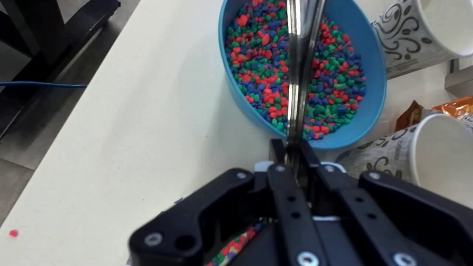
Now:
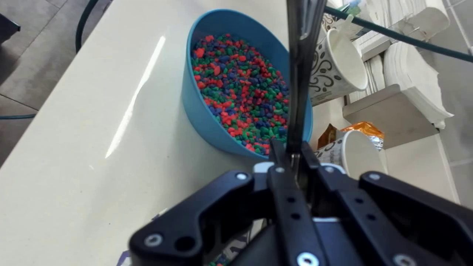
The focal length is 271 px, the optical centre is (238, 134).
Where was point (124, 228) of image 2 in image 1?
[157, 204]
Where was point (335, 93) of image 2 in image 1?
[423, 61]
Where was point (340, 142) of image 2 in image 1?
[413, 130]
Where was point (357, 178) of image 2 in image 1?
[439, 175]
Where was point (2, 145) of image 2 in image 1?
hidden
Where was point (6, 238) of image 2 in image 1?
[55, 204]
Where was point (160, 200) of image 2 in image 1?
[194, 180]
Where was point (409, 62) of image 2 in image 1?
out of view
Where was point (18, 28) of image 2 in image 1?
[118, 3]
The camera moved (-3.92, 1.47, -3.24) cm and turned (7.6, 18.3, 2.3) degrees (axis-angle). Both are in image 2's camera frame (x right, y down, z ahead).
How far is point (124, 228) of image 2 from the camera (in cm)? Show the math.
Same point in image 1: (157, 204)
Lens distortion: small
Corrected for the turn = (157, 204) rotated by (-7.6, -18.3, -2.3) degrees = (46, 266)
Parallax in x = 46 - 124 = -78 px
Pixels from centre = 46 - 238 = -192 px
Depth = (focal length * move right - pixels from centre * move ahead) / parallax = (271 * (-3.92) - (-192) * (-3.24)) / (-78) = (-1062.32 - 622.08) / (-78) = -1684.4 / (-78) = 21.6 cm
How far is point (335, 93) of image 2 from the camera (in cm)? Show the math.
Same point in image 1: (423, 61)
Lens distortion: small
Corrected for the turn = (423, 61) rotated by (-7.6, -18.3, -2.3) degrees = (311, 101)
Parallax in x = 311 - 335 = -24 px
Pixels from centre = 311 - 238 = 73 px
Depth = (focal length * move right - pixels from centre * move ahead) / parallax = (271 * (-3.92) - 73 * (-3.24)) / (-24) = (-1062.32 - (-236.52)) / (-24) = -825.8 / (-24) = 34.4 cm
